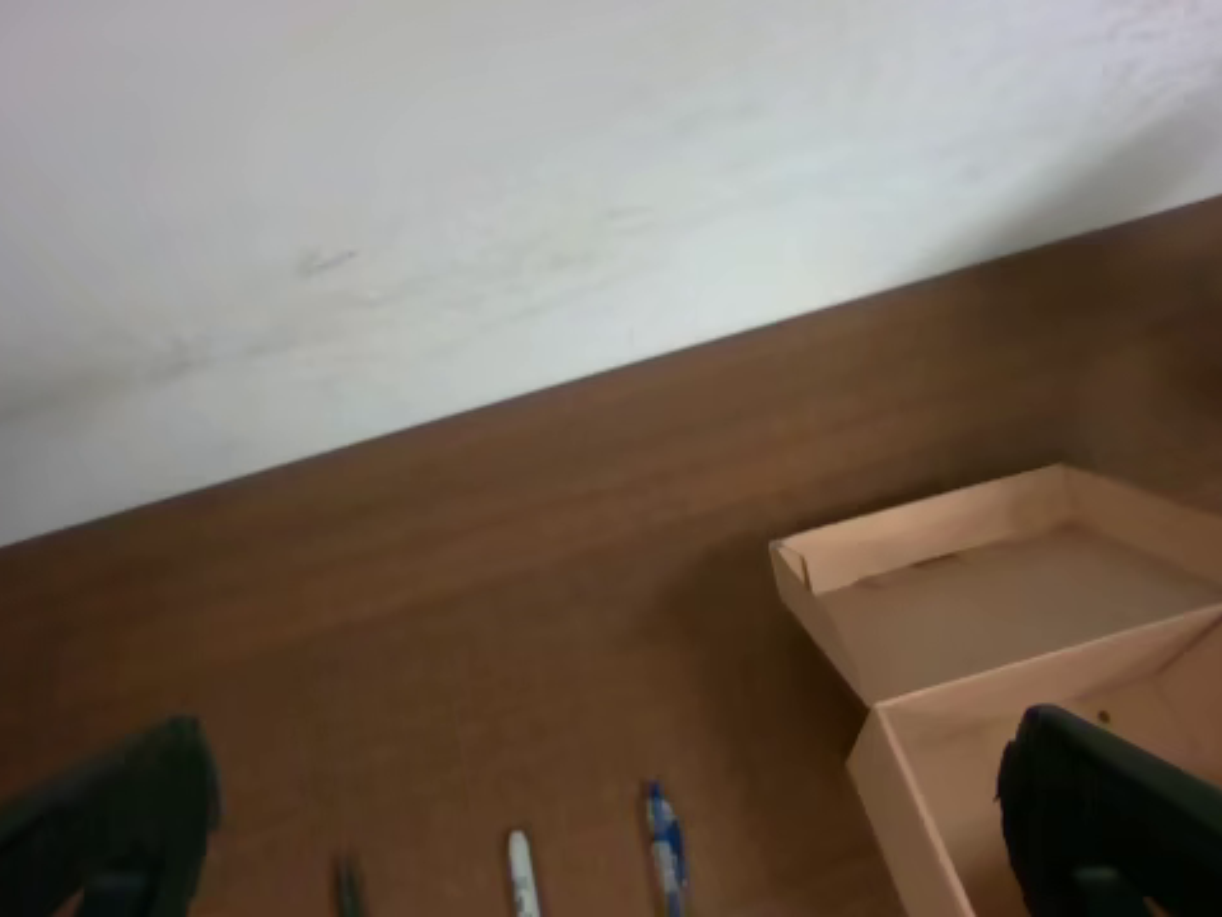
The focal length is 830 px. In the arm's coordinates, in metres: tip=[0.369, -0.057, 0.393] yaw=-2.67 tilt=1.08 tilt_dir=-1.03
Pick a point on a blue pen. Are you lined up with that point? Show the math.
Blue pen: pixel (665, 854)
Going straight down, the gripper lands: below the picture
Error right in the picture ≈ -0.019 m
Error up in the picture ≈ 0.060 m
Picture right, in the arm's axes = (cos(yaw), sin(yaw)) = (cos(-2.67), sin(-2.67)) = (-0.891, -0.454)
Picture up, in the arm's axes = (-sin(yaw), cos(yaw)) = (0.454, -0.891)
Move = error right × picture right + error up × picture up = -0.019 × (-0.891, -0.454) + 0.060 × (0.454, -0.891) = (0.044, -0.045) m
Target = tip + move = (0.369, -0.057) + (0.044, -0.045) = (0.413, -0.102) m
Distance to move = √(0.044² + (-0.045)²) = 0.063 m
Lined up (within 0.02 m)? 0.063 ≥ 0.02, so no
